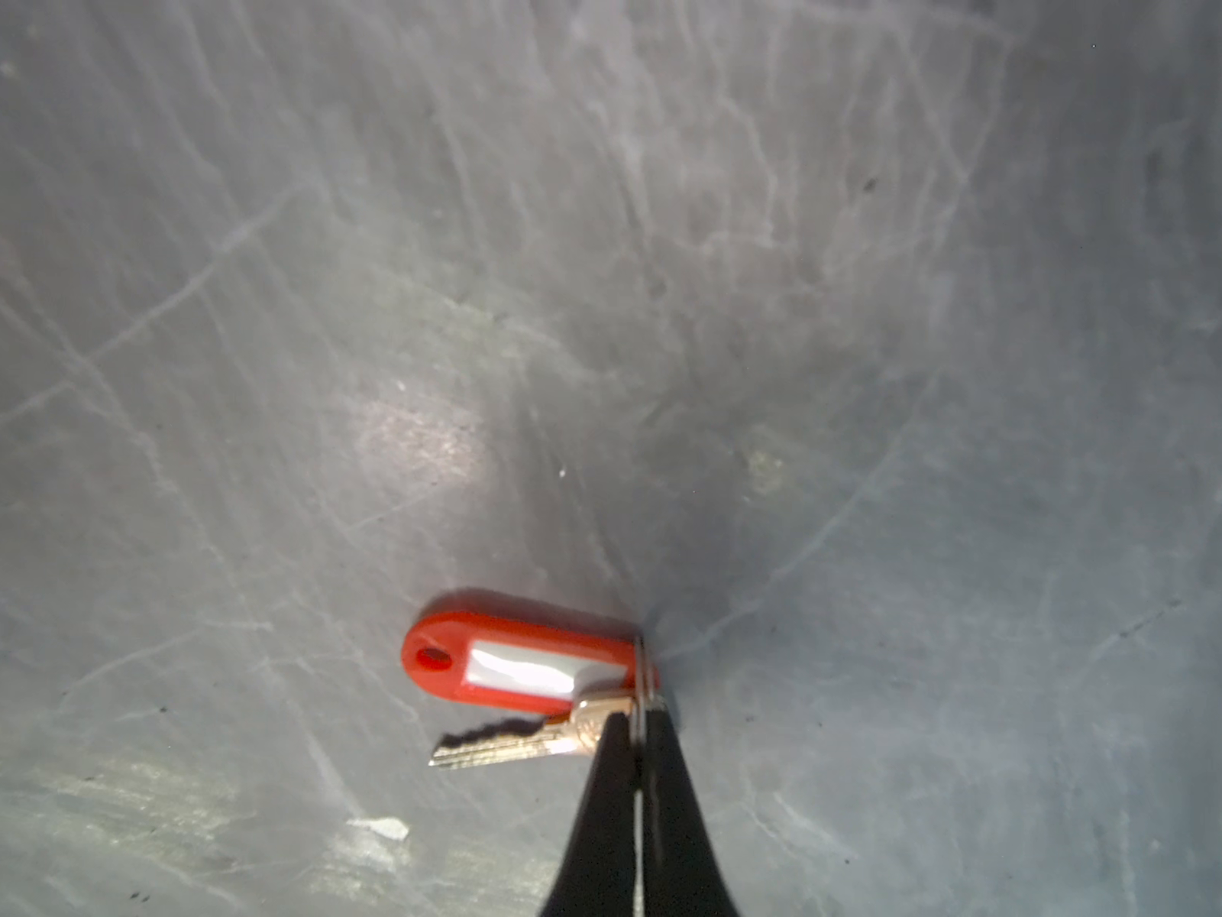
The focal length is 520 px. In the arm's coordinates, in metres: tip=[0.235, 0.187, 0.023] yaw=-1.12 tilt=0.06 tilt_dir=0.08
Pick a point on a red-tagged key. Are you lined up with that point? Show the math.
Red-tagged key: pixel (490, 660)
Spot straight below the gripper: (631, 694)
Gap right in the picture: about -0.027 m
Gap up in the picture: about 0.010 m
Picture right, in the arm's axes = (cos(yaw), sin(yaw)) = (cos(-1.12), sin(-1.12)) = (0.436, -0.900)
Picture up, in the arm's axes = (-sin(yaw), cos(yaw)) = (0.900, 0.436)
Move = gap right * picture right + gap up * picture up = -0.027 * (0.436, -0.900) + 0.010 * (0.900, 0.436) = (-0.003, 0.029) m
New position = tip + move = (0.235, 0.187) + (-0.003, 0.029) = (0.232, 0.216) m
Length of the move = sqrt((-0.003)^2 + 0.029^2) = 0.029 m
Lined up (within 0.02 m)? 0.029 >= 0.02, so no
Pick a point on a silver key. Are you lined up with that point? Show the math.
Silver key: pixel (572, 733)
Spot straight below the gripper: (631, 694)
Gap right in the picture: about -0.013 m
Gap up in the picture: about -0.010 m
Picture right, in the arm's axes = (cos(yaw), sin(yaw)) = (cos(-1.12), sin(-1.12)) = (0.436, -0.900)
Picture up, in the arm's axes = (-sin(yaw), cos(yaw)) = (0.900, 0.436)
Move = gap right * picture right + gap up * picture up = -0.013 * (0.436, -0.900) + (-0.010) * (0.900, 0.436) = (-0.015, 0.007) m
New position = tip + move = (0.235, 0.187) + (-0.015, 0.007) = (0.220, 0.194) m
Length of the move = sqrt((-0.015)^2 + 0.007^2) = 0.017 m
Lined up (within 0.02 m)? 0.017 < 0.02, so yes
